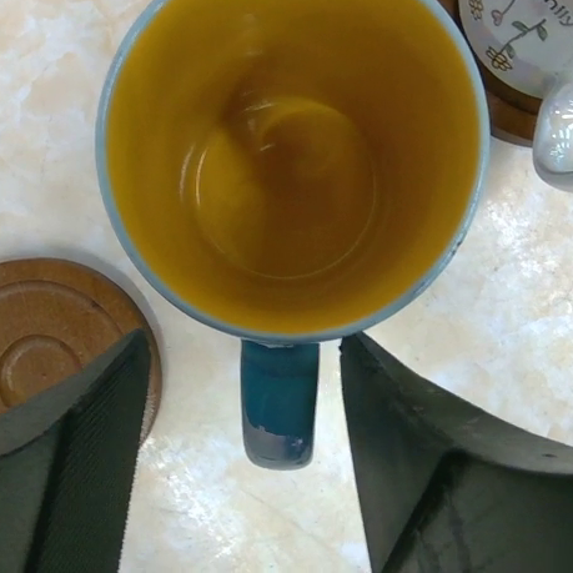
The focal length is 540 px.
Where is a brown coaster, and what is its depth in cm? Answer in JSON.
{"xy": [35, 316], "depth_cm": 24.0}
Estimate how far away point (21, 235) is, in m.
0.24
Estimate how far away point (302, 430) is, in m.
0.14
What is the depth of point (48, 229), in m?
0.24
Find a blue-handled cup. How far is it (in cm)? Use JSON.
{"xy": [333, 73], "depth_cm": 14.5}
